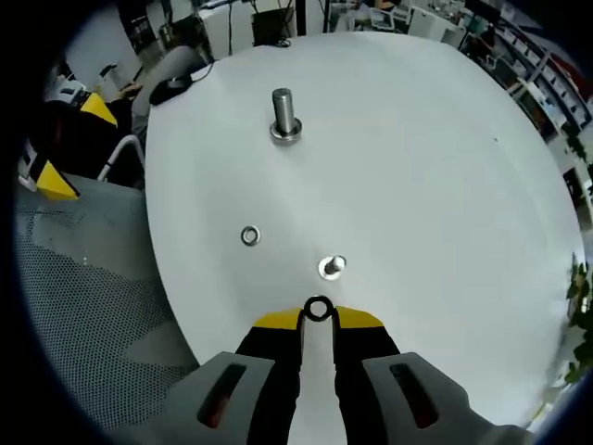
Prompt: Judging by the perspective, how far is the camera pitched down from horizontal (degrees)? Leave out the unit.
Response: 72

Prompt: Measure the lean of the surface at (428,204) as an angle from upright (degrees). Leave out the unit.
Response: 90

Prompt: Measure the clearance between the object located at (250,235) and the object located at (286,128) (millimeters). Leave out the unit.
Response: 97

